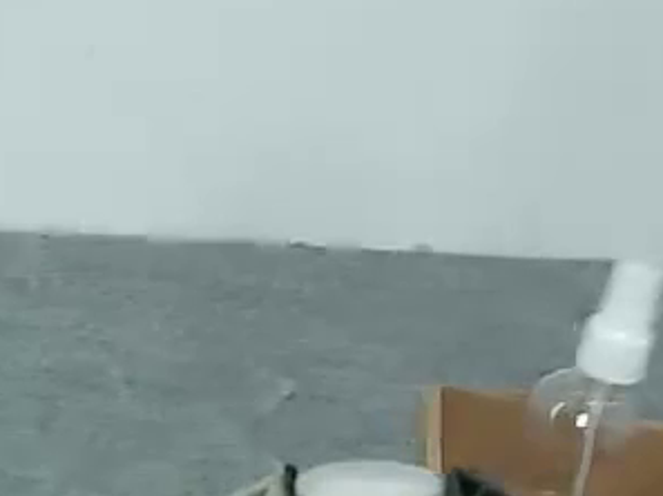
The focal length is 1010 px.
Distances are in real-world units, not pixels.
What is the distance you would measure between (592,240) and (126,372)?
0.323 meters

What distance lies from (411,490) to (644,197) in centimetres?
55.5

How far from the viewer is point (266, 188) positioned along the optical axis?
63.2 centimetres

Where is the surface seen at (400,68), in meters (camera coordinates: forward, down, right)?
(0.589, -0.103, 0.040)

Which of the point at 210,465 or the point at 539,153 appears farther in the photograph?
the point at 539,153

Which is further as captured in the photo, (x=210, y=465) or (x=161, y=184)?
(x=161, y=184)

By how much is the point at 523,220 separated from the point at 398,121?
0.353ft

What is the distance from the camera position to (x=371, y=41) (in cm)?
58.0

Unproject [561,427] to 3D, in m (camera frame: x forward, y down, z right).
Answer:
(0.424, 0.077, 0.099)

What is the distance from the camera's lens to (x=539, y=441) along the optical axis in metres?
0.433

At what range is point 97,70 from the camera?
58.1cm

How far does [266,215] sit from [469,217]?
0.421 feet

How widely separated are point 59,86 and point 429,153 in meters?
0.215

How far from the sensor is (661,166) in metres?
0.638

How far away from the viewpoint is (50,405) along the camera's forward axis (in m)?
0.465

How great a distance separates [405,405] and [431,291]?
0.299 feet

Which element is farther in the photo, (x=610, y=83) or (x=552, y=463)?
(x=610, y=83)

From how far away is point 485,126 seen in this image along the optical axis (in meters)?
0.614

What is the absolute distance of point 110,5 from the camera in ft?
1.834

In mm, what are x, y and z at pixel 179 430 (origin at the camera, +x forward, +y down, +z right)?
(468, 84, -70)

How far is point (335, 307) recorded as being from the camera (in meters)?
0.552
